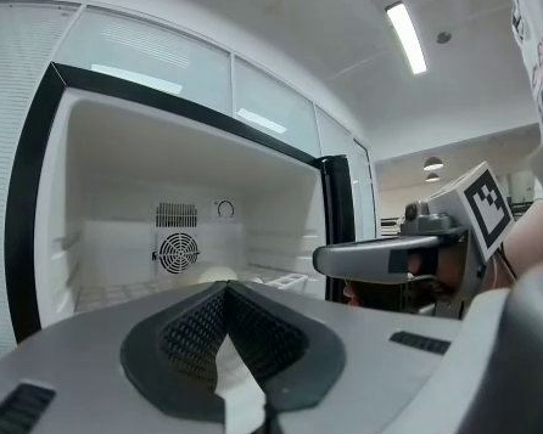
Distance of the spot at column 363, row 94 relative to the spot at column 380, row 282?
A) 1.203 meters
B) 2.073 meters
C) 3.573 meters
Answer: C
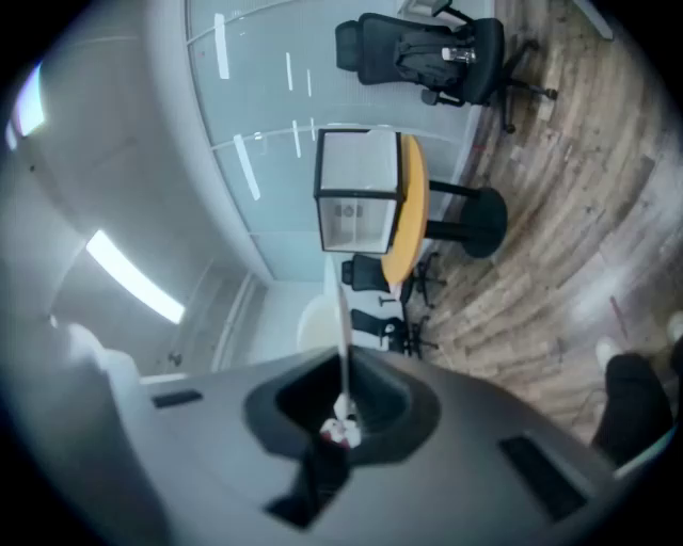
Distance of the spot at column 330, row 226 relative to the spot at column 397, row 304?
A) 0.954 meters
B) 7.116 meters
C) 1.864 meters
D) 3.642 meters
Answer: C
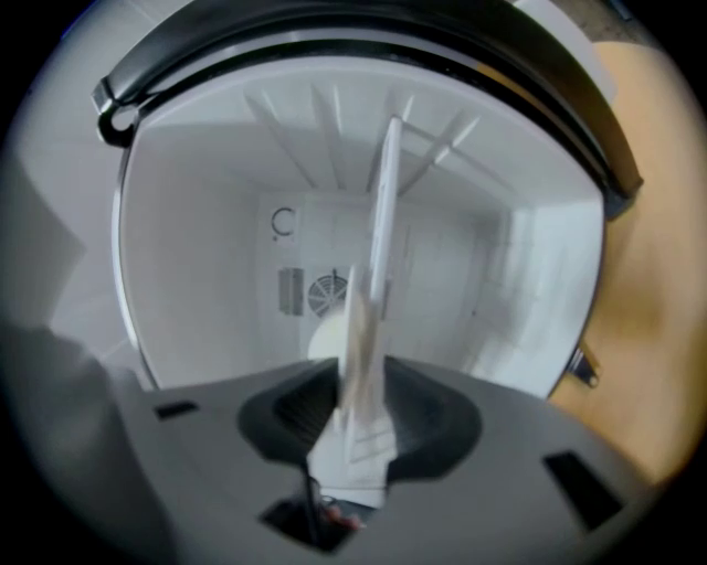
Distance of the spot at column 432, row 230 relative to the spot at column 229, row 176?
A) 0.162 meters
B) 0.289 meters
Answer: B
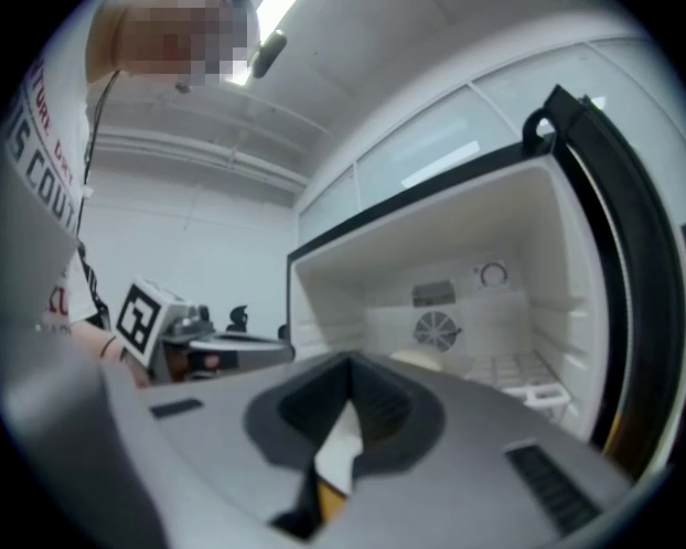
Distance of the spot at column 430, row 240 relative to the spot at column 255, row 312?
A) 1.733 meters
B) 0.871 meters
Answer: A
